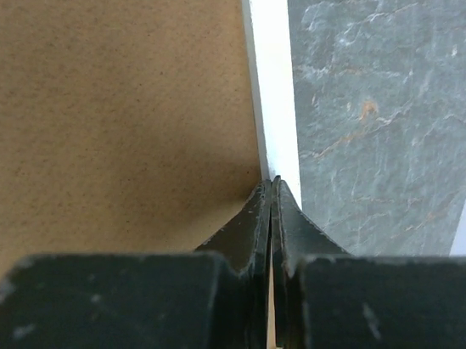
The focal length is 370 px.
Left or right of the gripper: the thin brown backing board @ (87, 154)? left
